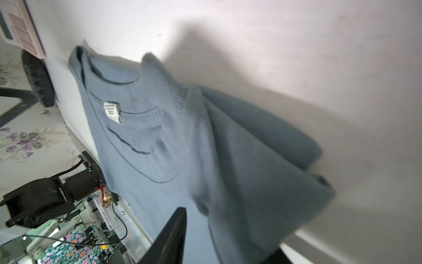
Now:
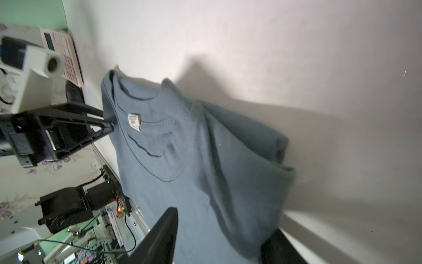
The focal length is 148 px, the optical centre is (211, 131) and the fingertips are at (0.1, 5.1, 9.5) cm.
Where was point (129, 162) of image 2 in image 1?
[111, 157]
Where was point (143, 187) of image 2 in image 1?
[131, 185]
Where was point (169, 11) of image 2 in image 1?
out of view
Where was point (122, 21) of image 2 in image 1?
out of view
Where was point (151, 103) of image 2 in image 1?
[132, 89]
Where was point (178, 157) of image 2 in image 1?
[171, 157]
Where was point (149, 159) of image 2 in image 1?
[135, 156]
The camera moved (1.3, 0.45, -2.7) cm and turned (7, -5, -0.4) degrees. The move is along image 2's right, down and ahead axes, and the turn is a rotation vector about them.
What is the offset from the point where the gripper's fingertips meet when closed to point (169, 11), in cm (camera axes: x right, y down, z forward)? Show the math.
Same point in image 1: out of view, so can't triangulate
Estimated depth ≈ 10.3 cm
Right of the camera ≈ -3.0 cm
Down from the camera ≈ -7.8 cm
Offset = (right, down, depth) - fingertips = (-3.0, -7.8, 10.3) - (0.1, 5.1, 9.5) = (-3.1, -12.9, 0.8) cm
Between the fingers? no
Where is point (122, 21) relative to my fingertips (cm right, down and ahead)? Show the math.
Same point in image 1: out of view, so can't triangulate
Estimated depth ≈ 15.4 cm
Right of the camera ≈ -9.4 cm
Down from the camera ≈ -10.7 cm
Offset = (right, down, depth) - fingertips = (-9.4, -10.7, 15.4) - (0.1, 5.1, 9.5) = (-9.5, -15.8, 5.9) cm
Between the fingers? no
